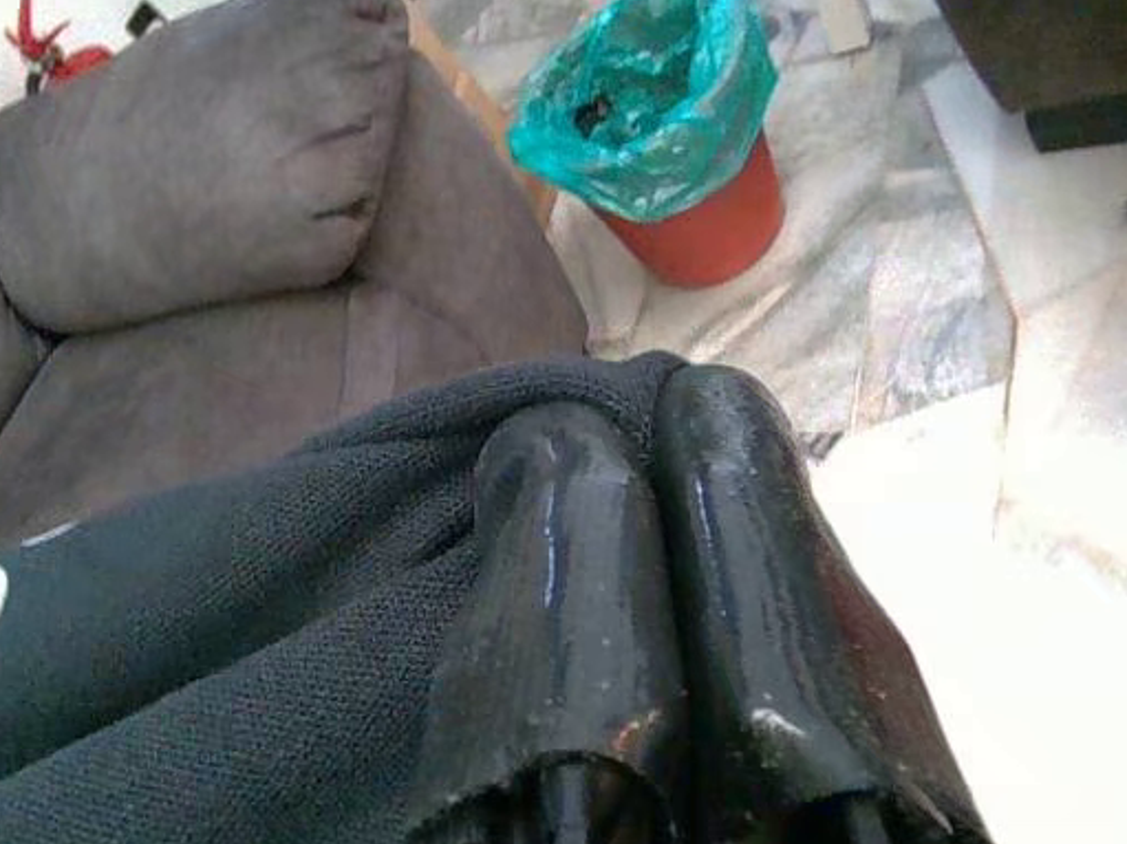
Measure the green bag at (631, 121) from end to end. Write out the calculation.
Actual span ≈ 24.8 cm
Opposite edges: (554, 184), (757, 21)
Span in the image = √((757 − 554)² + (184 − 21)²) = 260 px
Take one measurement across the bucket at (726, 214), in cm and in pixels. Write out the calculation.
Actual span ≈ 17.8 cm
Opposite edges: (637, 257), (780, 189)
Span in the image = √((780 − 637)² + (257 − 189)²) = 158 px
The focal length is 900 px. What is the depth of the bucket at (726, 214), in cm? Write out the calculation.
Distance = focal length × actual span / span in the image = 900 × 17.8 / 158 = 101.4 cm
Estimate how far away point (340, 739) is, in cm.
9.1
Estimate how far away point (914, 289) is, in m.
0.932
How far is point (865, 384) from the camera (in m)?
0.912
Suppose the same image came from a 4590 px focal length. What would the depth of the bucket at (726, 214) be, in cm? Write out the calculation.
Distance = focal length × actual span / span in the image = 4590 × 17.8 / 158 = 517.1 cm
